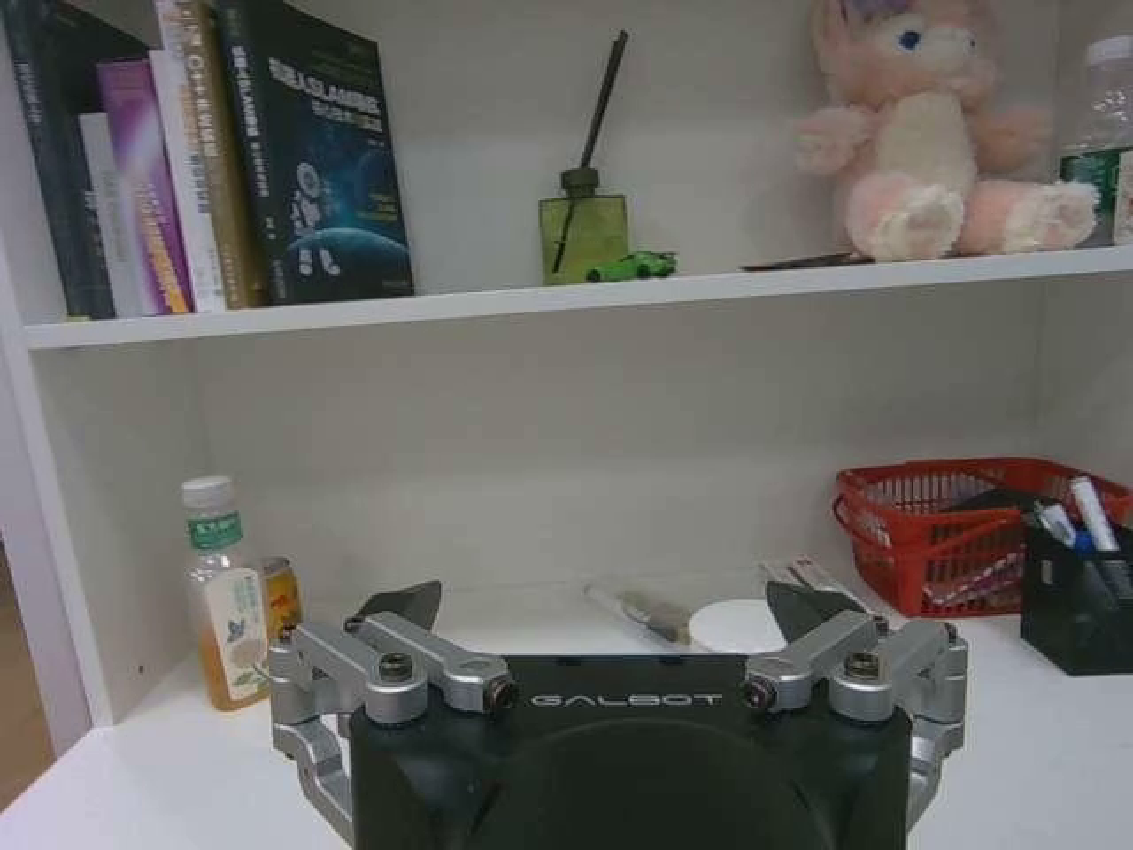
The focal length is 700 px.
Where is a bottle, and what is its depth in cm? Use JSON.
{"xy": [225, 588], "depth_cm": 58.9}
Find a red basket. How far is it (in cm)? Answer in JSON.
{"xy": [939, 562], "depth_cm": 65.5}
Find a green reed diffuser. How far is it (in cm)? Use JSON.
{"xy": [585, 225], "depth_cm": 71.2}
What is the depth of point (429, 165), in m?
0.730
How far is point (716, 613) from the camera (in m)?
0.521
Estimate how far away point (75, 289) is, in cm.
57.7
